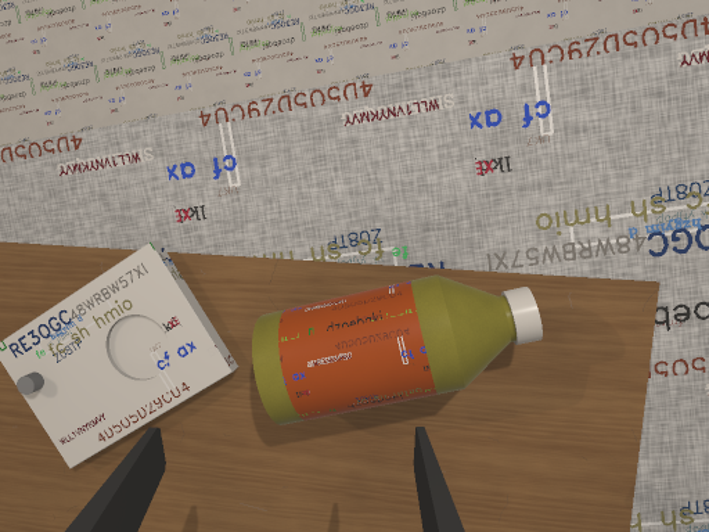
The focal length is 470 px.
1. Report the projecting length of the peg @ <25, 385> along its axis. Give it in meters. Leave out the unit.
0.01
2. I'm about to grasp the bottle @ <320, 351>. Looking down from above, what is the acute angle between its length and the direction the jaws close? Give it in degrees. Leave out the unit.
14
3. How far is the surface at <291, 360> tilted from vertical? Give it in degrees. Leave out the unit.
72
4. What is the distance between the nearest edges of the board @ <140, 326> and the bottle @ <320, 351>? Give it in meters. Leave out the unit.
0.04
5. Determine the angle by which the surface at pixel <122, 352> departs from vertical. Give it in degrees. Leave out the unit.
90
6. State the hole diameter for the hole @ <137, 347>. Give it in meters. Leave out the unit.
0.04
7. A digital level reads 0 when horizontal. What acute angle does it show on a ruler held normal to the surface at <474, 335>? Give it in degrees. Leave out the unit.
57
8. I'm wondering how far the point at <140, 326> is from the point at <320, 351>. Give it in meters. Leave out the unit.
0.14
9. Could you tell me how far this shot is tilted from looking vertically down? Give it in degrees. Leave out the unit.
9
